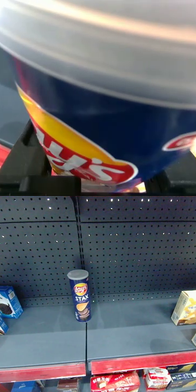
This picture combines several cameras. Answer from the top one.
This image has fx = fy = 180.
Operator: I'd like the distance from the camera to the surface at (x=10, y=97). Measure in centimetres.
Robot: about 34.7 cm
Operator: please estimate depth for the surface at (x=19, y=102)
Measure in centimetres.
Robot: about 35.2 cm
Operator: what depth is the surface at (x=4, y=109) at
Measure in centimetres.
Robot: about 32.5 cm
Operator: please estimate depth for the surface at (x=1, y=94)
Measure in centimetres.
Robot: about 34.4 cm
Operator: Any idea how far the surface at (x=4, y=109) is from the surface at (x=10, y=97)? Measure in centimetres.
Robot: about 3.2 cm
